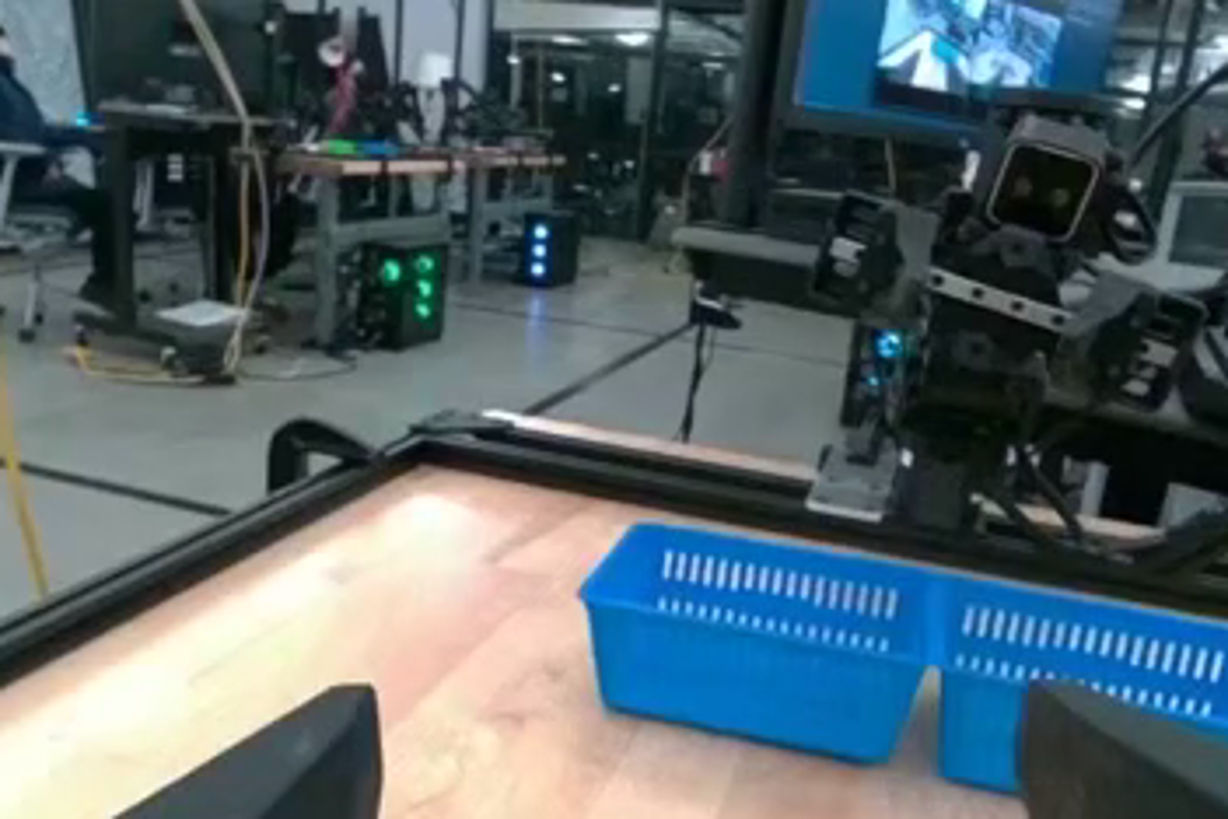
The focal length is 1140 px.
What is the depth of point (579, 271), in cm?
608.4
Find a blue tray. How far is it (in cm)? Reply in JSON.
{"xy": [764, 638], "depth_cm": 46.3}
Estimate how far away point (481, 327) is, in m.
5.421
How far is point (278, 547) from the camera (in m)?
0.645
